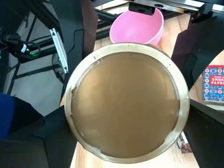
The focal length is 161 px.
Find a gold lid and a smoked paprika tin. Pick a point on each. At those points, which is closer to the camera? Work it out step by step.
Gold lid: pixel (127, 106), depth ≈ 7.5 cm
Smoked paprika tin: pixel (222, 87), depth ≈ 30.1 cm
Depths: 7.5 < 30.1
Closer to the camera: gold lid
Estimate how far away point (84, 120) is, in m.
0.076
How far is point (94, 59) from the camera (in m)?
0.076
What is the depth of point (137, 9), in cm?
12.1
